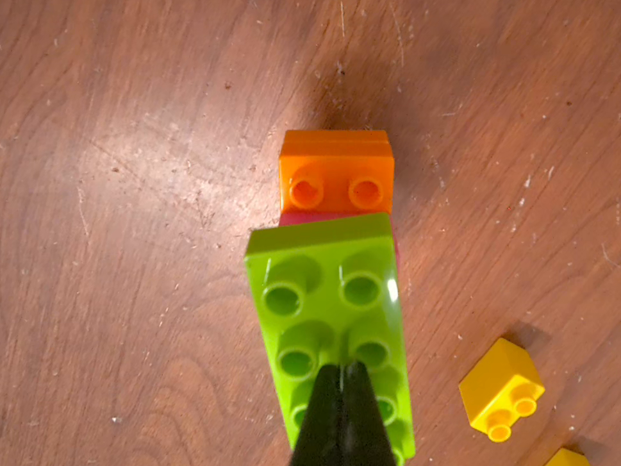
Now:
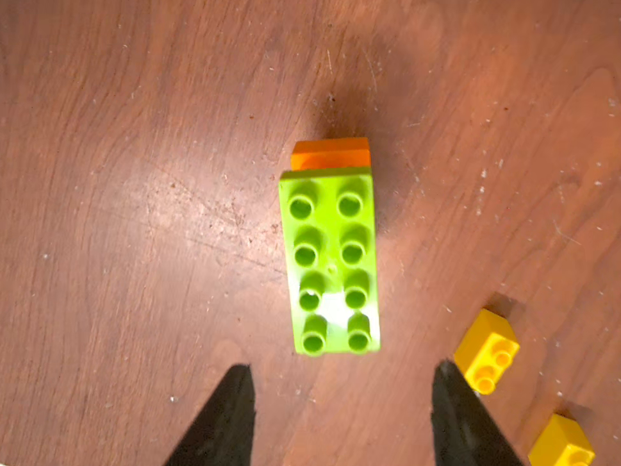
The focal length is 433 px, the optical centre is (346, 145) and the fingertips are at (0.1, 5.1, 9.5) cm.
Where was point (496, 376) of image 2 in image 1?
[513, 421]
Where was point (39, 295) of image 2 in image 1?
out of view
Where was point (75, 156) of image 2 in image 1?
out of view
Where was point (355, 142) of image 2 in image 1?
[368, 139]
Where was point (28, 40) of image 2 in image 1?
out of view
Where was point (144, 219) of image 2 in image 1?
[76, 210]
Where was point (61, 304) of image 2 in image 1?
out of view
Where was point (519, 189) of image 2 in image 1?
[567, 204]
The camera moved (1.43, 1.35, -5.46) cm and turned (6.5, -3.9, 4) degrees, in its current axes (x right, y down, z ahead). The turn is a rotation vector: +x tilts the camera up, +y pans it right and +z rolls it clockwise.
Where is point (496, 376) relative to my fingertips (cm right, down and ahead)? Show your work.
Match in image 1: (513, 421)
Lens distortion: small
Without the rotation = (513, 421) rotated by (-6.5, 3.9, -4) degrees = (587, 491)
Disparity in y = 491 - 376 = 115 px
Pixels from centre = 491 - 145 = 346 px
Depth = (focal length × move down - pixels from centre × move ahead) / disparity = (433 × 1.35 - 346 × (-5.46)) / 115 = (584.55 - (-1889.16)) / 115 = 2473.71 / 115 = 21.5 cm
Right of the camera ≈ 7.5 cm
Down from the camera ≈ 10.8 cm
From the fingertips = (right, down, depth) - fingertips = (7.5, 10.8, 21.5) - (0.1, 5.1, 9.5) = (7.4, 5.7, 12.0) cm
Between the fingers? no
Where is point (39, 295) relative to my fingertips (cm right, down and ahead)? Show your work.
Match in image 1: out of view, so can't triangulate
Depth by eye ≈ 23.6 cm
Right of the camera ≈ -16.8 cm
Down from the camera ≈ 7.7 cm
From the fingertips = (right, down, depth) - fingertips = (-16.8, 7.7, 23.6) - (0.1, 5.1, 9.5) = (-16.9, 2.6, 14.1) cm
Between the fingers? no
